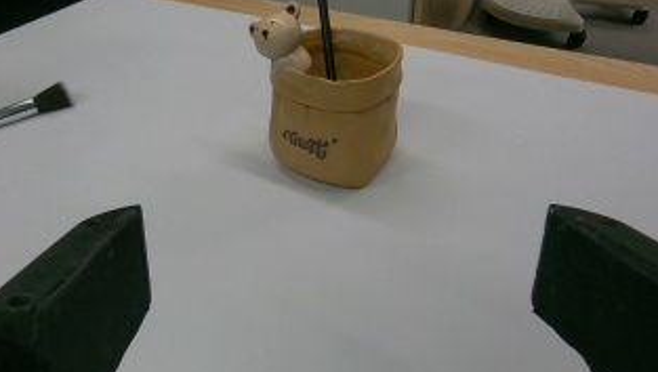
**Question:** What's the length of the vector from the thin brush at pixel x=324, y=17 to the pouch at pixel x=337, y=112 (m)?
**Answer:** 0.074 m

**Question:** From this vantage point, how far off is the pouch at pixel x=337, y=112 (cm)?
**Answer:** 25.7 cm

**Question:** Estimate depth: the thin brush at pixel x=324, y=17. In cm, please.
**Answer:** 29.0 cm

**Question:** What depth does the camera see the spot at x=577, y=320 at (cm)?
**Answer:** 9.0 cm

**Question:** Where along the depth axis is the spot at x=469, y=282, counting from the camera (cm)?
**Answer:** 23.6 cm

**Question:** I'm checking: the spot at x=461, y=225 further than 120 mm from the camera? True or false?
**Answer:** true

